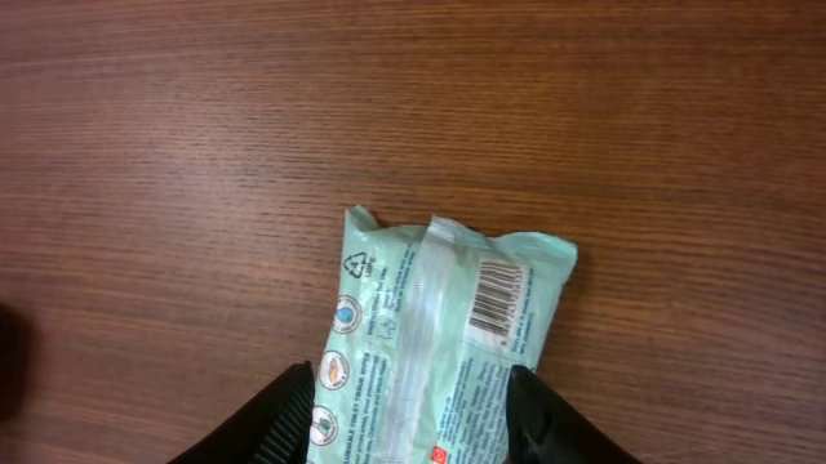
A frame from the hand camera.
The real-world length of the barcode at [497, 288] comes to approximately 23 mm.
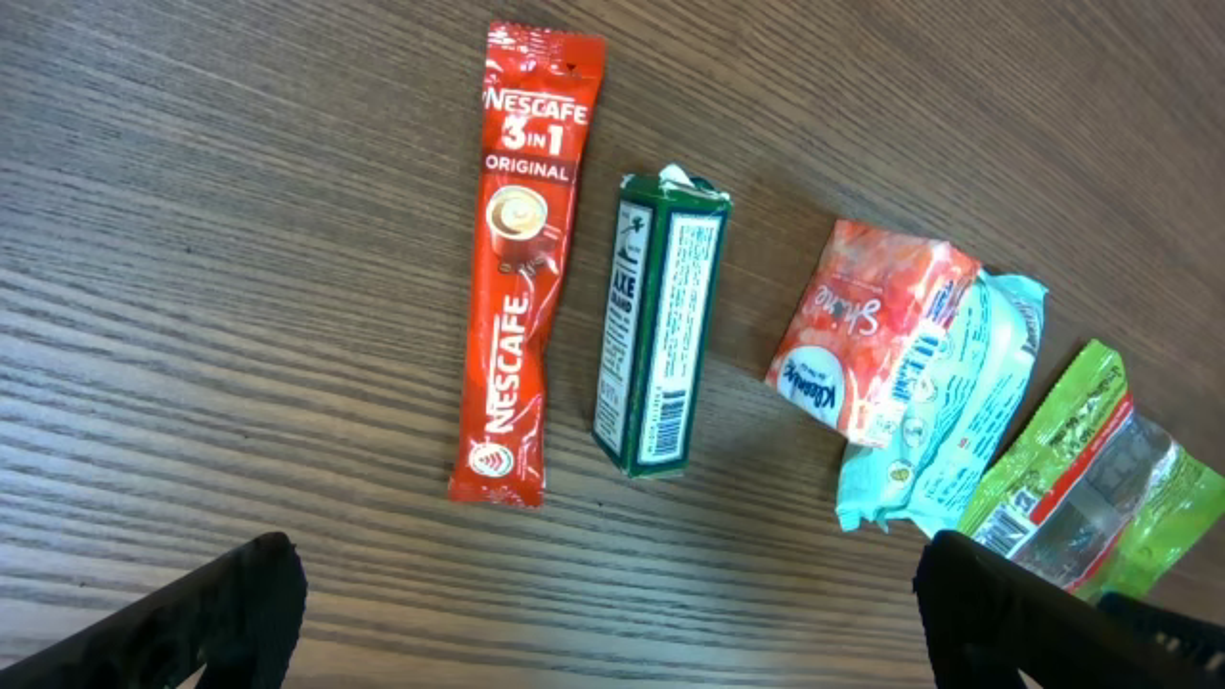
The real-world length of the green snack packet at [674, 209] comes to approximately 98 mm.
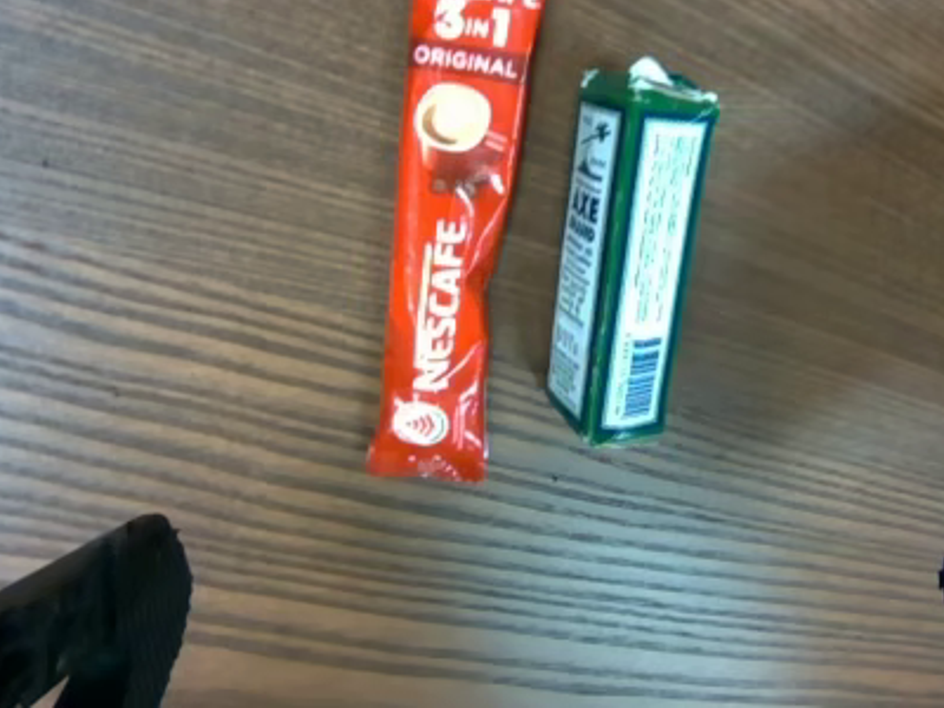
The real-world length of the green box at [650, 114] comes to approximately 100 mm.
